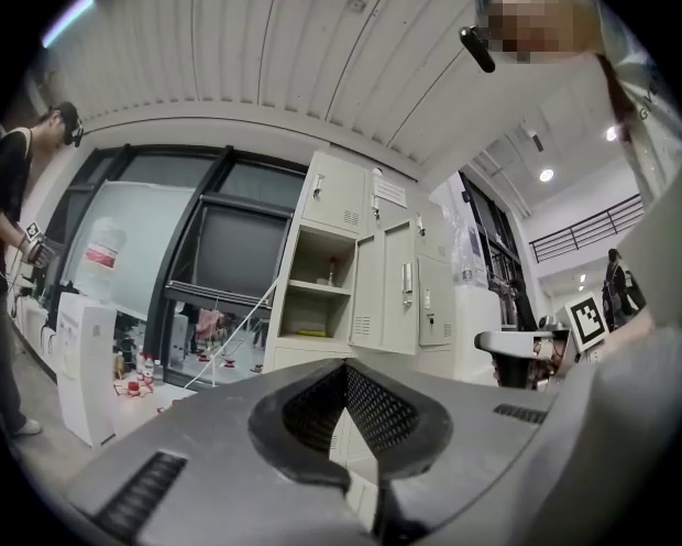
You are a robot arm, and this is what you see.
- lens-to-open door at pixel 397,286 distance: 19.6 inches
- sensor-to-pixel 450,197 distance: 79.5 inches
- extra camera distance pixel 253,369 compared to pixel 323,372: 51.9 inches
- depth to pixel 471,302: 31.6 inches
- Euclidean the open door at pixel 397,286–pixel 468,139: 70.0 inches
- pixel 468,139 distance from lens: 42.6 inches
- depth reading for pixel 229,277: 48.6 inches
